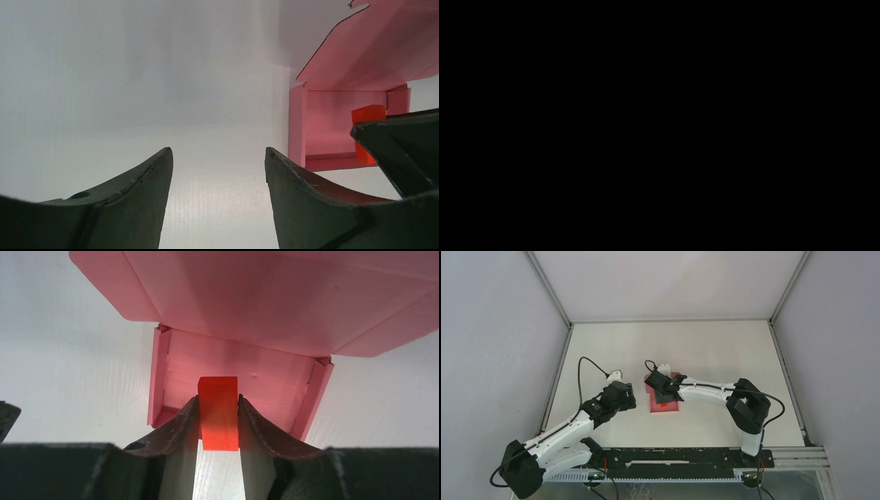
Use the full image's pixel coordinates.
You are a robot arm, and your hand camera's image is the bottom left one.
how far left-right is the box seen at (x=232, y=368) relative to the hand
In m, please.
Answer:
0.01 m right
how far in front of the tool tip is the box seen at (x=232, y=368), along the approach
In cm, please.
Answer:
4 cm
